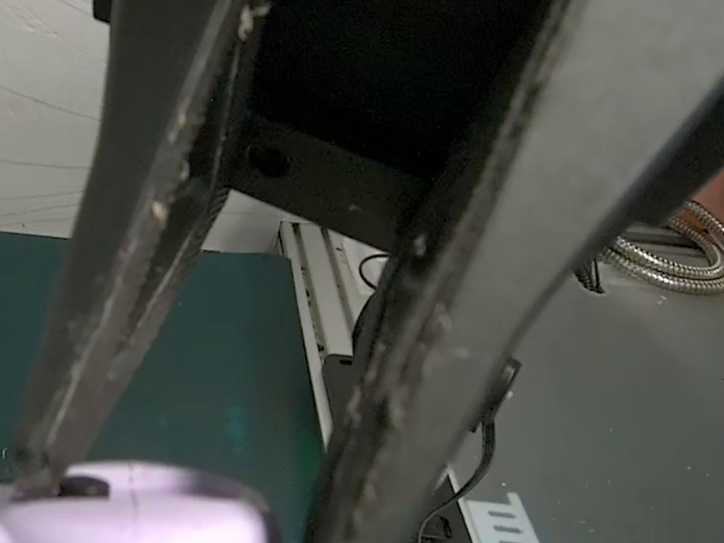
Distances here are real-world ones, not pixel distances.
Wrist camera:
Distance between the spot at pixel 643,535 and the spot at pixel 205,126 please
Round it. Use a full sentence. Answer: Between the spot at pixel 643,535 and the spot at pixel 205,126, the distance is 0.52 m.
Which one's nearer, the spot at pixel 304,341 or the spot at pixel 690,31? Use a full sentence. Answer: Of the spot at pixel 304,341 and the spot at pixel 690,31, the one in front from the camera's view is the spot at pixel 690,31.
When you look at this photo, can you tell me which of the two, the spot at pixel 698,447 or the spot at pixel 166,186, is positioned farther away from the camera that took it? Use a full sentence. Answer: Given the spot at pixel 698,447 and the spot at pixel 166,186, the farther one from the lens is the spot at pixel 698,447.
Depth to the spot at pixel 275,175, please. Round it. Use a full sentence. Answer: The range from the camera to the spot at pixel 275,175 is 0.13 m.
